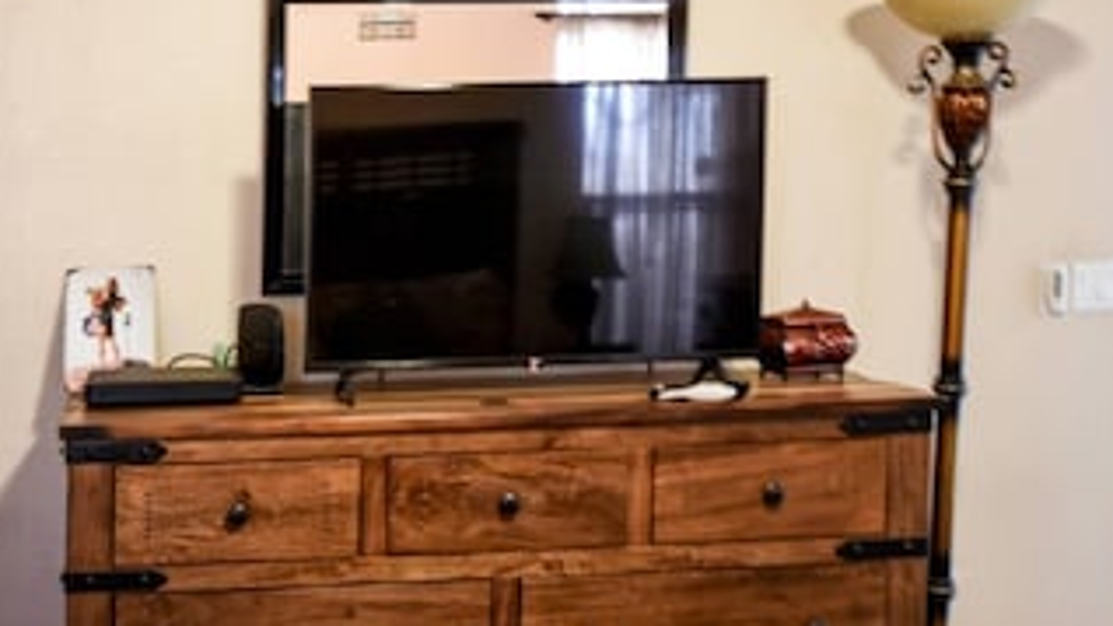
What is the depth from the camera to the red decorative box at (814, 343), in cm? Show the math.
Edge pixels: (759, 339), (857, 339)
True size across the line of sight ≈ 20.2 cm
Size in pixels = 857 - 759 = 98 px
Focal length ≈ 1280 px
Depth = focal length · true size / size in pixels = 1280 · 20.2 / 98 = 263.8 cm
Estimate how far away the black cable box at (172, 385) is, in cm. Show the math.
Edge pixels: (82, 389), (242, 383)
True size across the line of sight ≈ 29.3 cm
Size in pixels = √((242 - 82)² + (389 - 383)²) = 160 px
Depth = focal length · true size / size in pixels = 1280 · 29.3 / 160 = 234.4 cm
